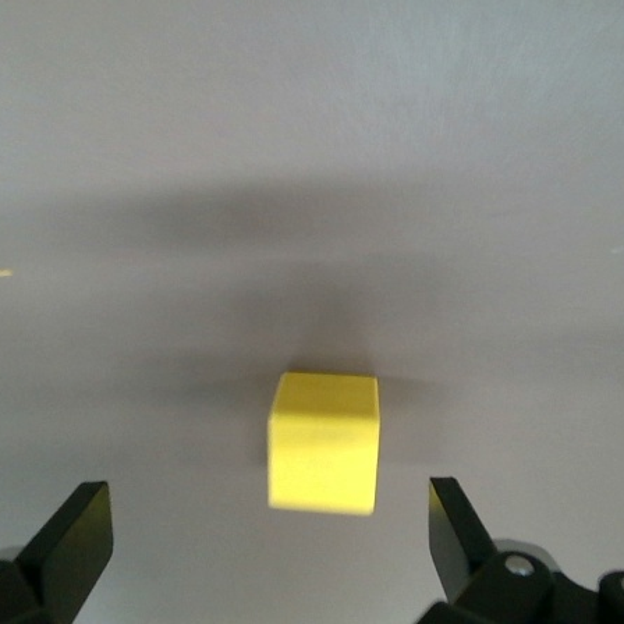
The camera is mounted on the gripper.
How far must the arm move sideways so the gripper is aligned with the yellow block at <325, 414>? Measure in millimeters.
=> 20 mm to the right.
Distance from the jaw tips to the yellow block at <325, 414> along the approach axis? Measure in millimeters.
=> ~77 mm.
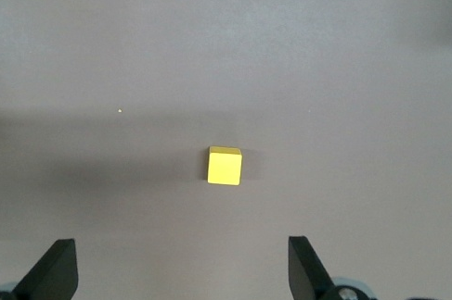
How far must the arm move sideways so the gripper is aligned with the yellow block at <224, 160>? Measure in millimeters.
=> 41 mm to the right.
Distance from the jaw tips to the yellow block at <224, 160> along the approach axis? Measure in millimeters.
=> ~381 mm.
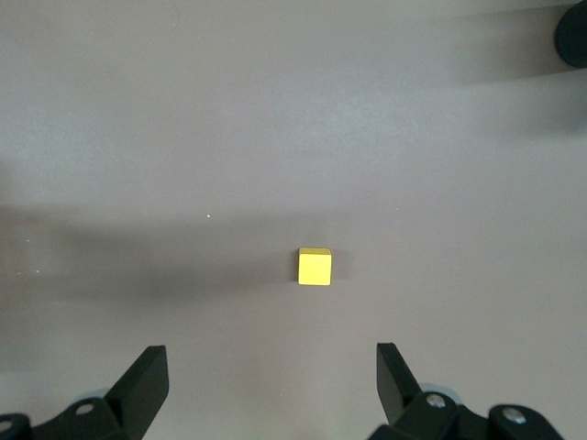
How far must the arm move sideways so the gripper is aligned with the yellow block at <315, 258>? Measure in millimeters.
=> 44 mm to the right.
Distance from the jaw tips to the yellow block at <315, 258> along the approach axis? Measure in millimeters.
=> ~378 mm.
